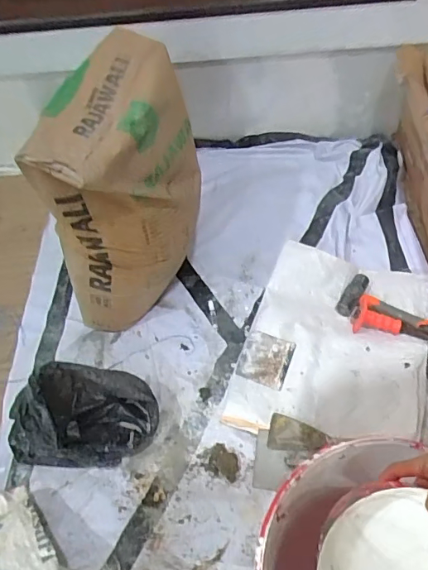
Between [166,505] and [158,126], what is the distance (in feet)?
2.226

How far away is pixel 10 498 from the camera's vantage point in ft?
2.723

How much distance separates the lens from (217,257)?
3.827ft

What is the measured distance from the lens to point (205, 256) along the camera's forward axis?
117.2cm

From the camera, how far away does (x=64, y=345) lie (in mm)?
1058

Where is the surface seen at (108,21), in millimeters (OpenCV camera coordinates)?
(-221, -556, 1018)

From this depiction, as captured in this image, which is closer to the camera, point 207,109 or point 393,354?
point 393,354

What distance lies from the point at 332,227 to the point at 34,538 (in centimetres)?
90.7

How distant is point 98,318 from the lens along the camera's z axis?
3.450 ft

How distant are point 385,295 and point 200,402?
1.577ft

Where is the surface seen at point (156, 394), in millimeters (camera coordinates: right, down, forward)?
(-120, 230, 1003)

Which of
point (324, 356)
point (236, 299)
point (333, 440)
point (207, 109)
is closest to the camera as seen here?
point (333, 440)

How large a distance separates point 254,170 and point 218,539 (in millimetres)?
881

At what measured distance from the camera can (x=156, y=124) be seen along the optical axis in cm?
79.8

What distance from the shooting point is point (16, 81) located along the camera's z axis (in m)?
1.130

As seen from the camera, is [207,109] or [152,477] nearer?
[152,477]

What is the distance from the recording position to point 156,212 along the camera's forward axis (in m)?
0.850

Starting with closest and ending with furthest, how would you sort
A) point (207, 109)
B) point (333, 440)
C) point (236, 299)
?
point (333, 440)
point (236, 299)
point (207, 109)

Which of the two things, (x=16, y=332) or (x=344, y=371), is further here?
(x=16, y=332)

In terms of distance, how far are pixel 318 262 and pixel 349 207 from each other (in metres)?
0.212

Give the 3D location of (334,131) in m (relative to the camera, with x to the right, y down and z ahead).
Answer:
(0.331, -0.421, 1.301)

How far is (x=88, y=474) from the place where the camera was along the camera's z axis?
91.8 cm

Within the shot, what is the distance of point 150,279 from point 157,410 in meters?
0.265
